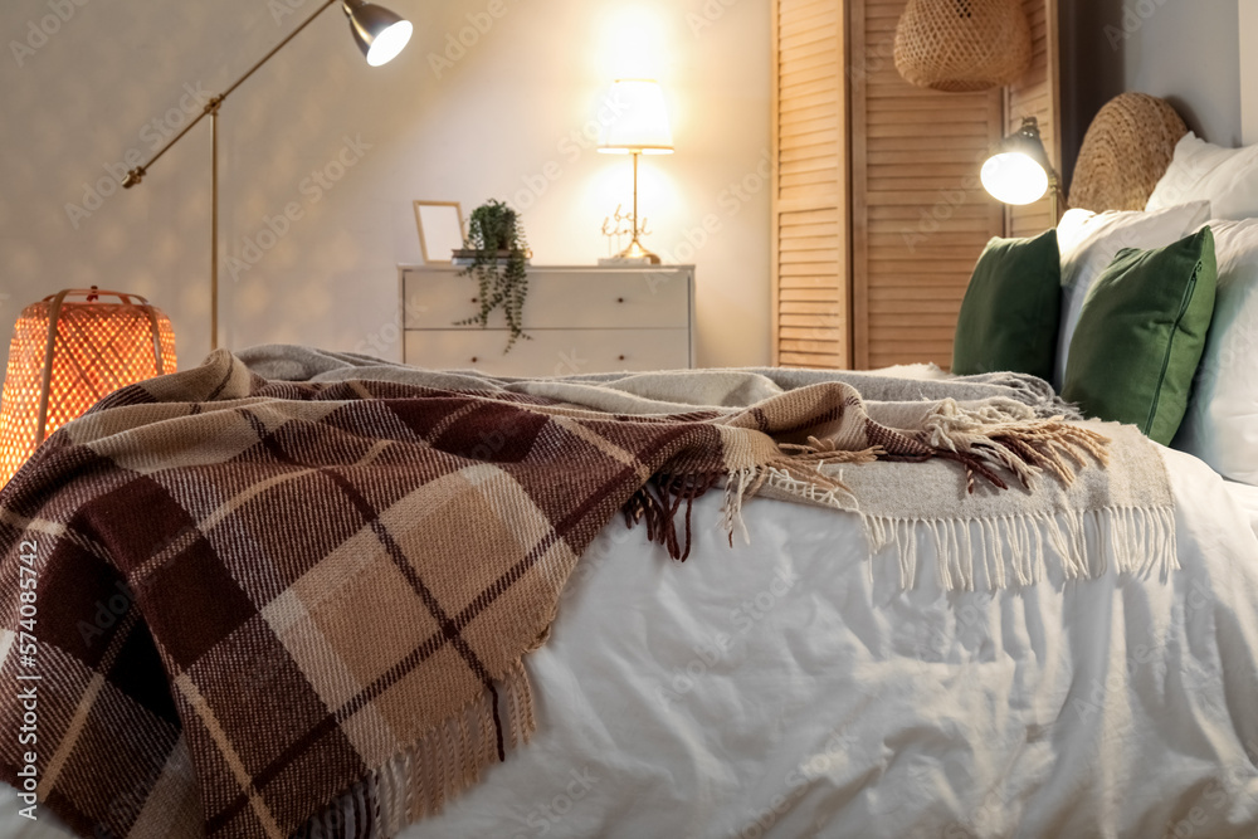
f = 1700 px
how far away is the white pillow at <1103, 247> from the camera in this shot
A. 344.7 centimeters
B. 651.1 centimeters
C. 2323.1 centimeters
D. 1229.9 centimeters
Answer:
A. 344.7 centimeters
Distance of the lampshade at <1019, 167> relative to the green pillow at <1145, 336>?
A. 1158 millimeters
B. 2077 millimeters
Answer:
A. 1158 millimeters
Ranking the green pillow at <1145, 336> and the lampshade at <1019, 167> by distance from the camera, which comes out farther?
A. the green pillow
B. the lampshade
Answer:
B. the lampshade
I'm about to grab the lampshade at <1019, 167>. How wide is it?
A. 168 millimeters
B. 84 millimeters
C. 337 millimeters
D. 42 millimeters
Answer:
A. 168 millimeters
